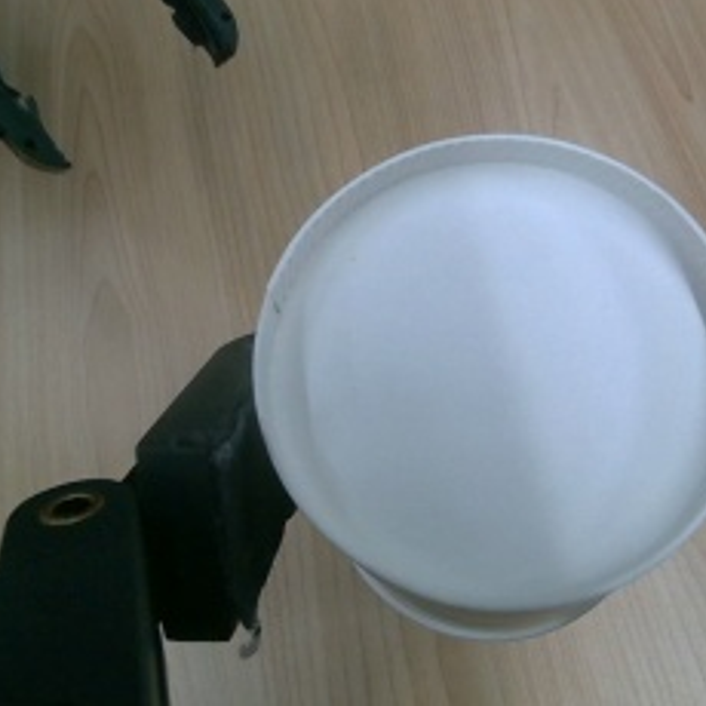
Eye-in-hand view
how wide the white paper cup is, in cm?
=> 5.6
